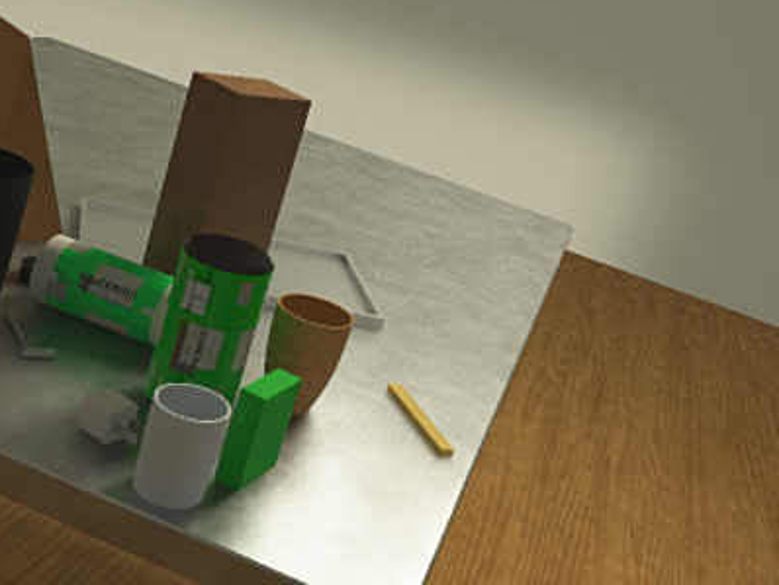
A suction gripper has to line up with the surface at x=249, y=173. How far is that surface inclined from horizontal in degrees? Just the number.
90
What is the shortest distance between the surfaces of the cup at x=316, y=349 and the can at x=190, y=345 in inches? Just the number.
1
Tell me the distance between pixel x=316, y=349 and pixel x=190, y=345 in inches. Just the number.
4
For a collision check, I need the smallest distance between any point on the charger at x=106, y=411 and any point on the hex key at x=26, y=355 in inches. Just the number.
3
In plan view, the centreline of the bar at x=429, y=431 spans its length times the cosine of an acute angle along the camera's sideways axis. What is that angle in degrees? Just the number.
66
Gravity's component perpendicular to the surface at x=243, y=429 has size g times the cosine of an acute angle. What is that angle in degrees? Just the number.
89
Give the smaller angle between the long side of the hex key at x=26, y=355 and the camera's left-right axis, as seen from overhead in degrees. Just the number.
58
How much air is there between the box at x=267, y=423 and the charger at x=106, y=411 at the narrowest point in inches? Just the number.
2
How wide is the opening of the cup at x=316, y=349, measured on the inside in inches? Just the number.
2
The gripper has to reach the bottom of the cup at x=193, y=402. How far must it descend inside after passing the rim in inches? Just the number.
2
